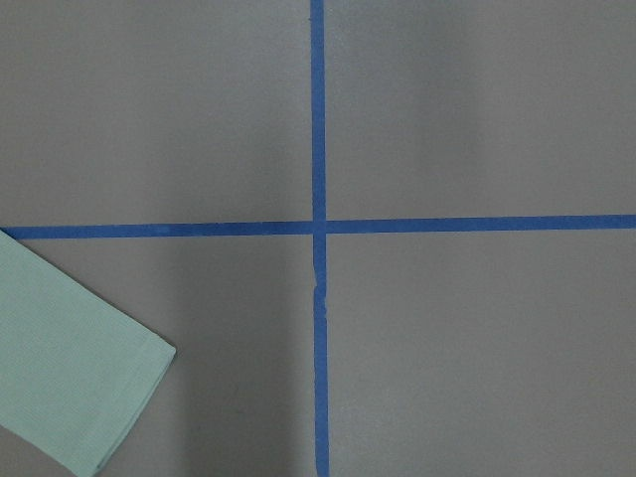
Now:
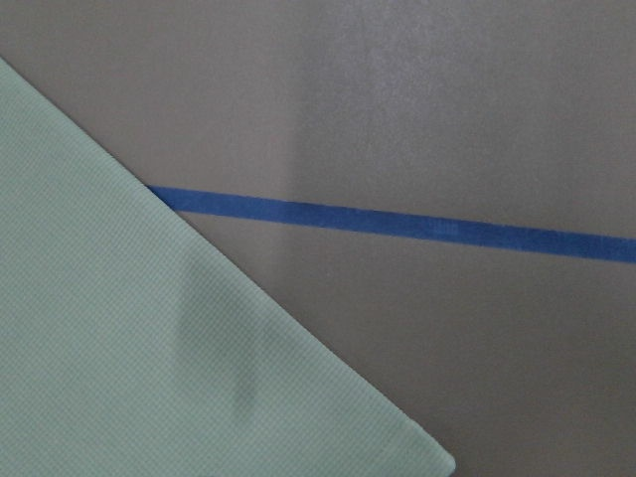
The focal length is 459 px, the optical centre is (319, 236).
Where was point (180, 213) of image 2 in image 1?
[19, 240]
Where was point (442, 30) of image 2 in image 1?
[147, 118]
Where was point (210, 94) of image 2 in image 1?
[26, 170]
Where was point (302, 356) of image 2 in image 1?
[93, 308]
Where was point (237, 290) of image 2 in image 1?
[55, 278]
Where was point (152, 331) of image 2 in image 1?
[14, 305]
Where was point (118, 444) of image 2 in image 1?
[6, 366]
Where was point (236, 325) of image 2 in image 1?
[57, 296]
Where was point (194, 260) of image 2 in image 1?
[30, 265]
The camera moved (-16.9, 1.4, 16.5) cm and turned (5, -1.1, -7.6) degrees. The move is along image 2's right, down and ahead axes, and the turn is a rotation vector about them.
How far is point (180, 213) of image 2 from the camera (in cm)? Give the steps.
Match in image 1: (19, 240)
Lens distortion: small
Without the rotation = (19, 240) rotated by (-5, 1.1, 7.6) degrees = (31, 241)
Shift in x = 31 - 180 = -149 px
Pixels from centre = 31 - 319 = -288 px
Depth = (focal length * move right - pixels from centre * move ahead) / shift = (459 * (-16.9) - (-288) * 16.5) / (-149) = (-7757.1 - (-4752)) / (-149) = -3005.1 / (-149) = 20.2 cm
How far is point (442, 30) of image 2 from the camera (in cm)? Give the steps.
Match in image 1: (147, 118)
Lens distortion: small
Without the rotation = (147, 118) rotated by (-5, 1.1, 7.6) degrees = (174, 140)
Shift in x = 174 - 442 = -268 px
Pixels from centre = 174 - 319 = -145 px
Depth = (focal length * move right - pixels from centre * move ahead) / shift = (459 * (-16.9) - (-145) * 16.5) / (-268) = (-7757.1 - (-2392.5)) / (-268) = -5364.6 / (-268) = 20.0 cm
